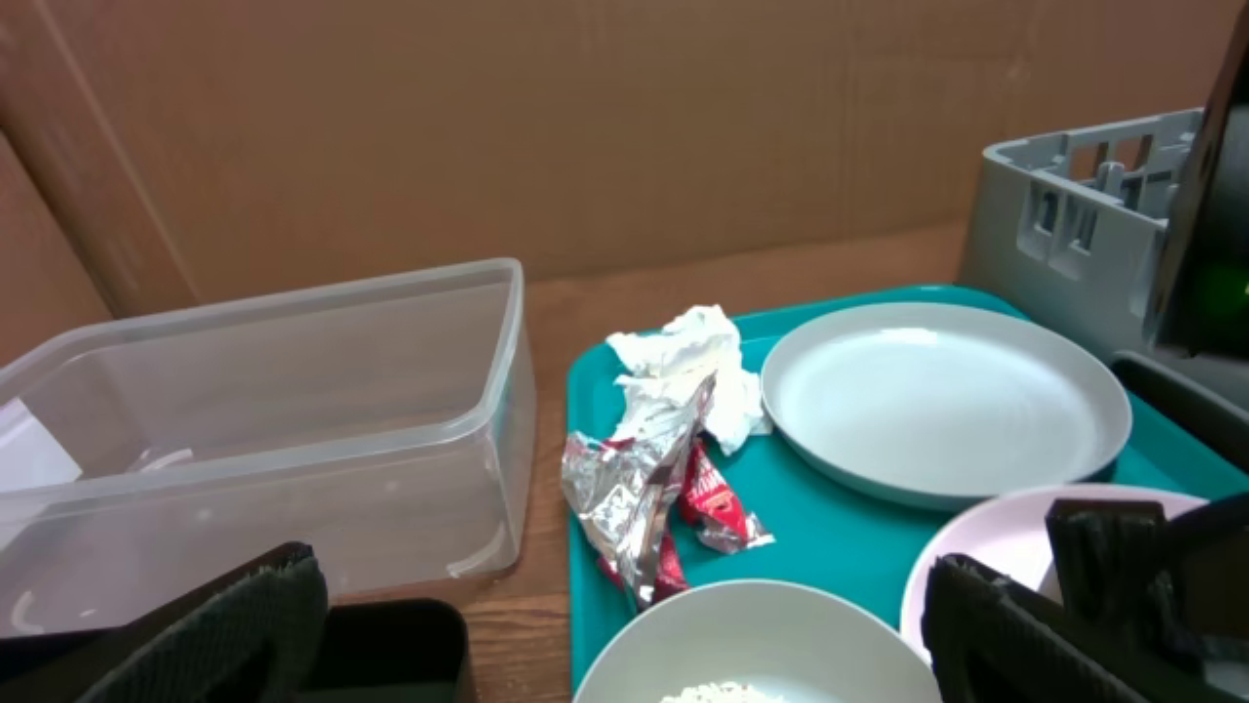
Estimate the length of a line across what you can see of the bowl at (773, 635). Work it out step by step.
Physical size ≈ 9.4 cm
Edge pixels: (611, 641), (902, 641)
Size in pixels = 902 - 611 = 291 px
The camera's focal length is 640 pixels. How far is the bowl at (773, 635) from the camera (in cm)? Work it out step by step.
Distance from the camera = focal length * physical size / size in pixels = 640 * 9.4 / 291 = 20.7 cm
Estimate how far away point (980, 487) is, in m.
0.307
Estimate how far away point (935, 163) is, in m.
0.575
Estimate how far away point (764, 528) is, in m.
0.307
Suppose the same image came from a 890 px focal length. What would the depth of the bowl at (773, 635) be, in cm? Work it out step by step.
Distance from the camera = focal length * physical size / size in pixels = 890 * 9.4 / 291 = 28.7 cm
